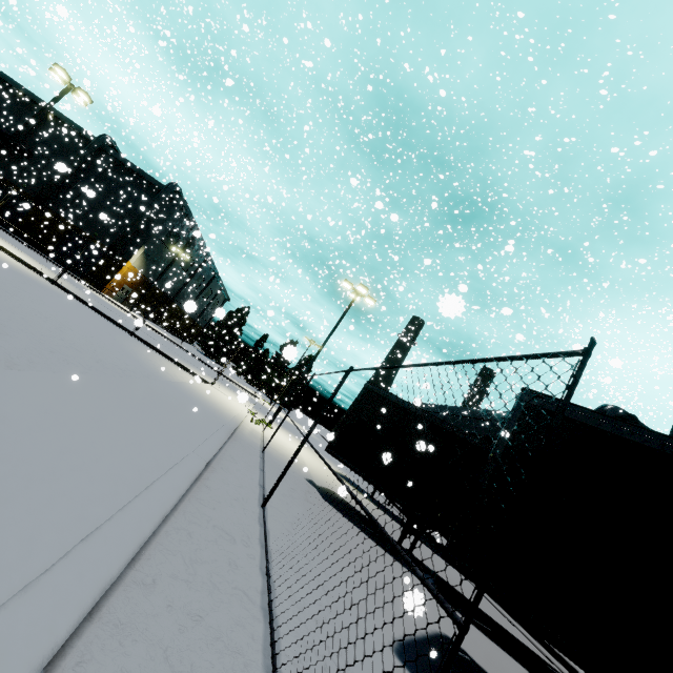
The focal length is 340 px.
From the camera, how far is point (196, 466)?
17.7ft

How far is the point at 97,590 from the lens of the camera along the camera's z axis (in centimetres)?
217

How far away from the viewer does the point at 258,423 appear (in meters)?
16.1

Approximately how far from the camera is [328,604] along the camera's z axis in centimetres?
438

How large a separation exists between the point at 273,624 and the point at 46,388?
427 cm

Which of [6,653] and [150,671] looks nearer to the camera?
[6,653]

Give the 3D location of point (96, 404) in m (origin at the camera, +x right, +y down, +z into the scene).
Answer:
(-3.80, 1.07, 5.33)

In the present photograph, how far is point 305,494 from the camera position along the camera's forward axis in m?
9.45

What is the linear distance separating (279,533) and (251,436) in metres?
7.52

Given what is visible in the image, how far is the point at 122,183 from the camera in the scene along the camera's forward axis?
43875 millimetres

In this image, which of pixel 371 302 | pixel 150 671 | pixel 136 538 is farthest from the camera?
pixel 371 302

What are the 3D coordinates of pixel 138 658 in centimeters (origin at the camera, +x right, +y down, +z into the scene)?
(-125, 203, 212)

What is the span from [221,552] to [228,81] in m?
9.65

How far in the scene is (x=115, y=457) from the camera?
159 inches

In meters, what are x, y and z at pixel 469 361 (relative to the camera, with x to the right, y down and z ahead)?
(1.19, 0.22, 3.00)

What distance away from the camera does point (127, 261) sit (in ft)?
138

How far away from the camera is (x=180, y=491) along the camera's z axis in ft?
13.8

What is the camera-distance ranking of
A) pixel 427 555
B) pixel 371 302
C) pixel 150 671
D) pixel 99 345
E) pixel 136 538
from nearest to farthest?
pixel 150 671
pixel 136 538
pixel 99 345
pixel 427 555
pixel 371 302

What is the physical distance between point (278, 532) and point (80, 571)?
3.72 metres

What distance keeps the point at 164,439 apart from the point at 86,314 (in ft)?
44.0

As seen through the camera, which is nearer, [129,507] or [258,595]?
[129,507]

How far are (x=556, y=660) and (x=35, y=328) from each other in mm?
16465

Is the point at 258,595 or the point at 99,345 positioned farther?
the point at 99,345
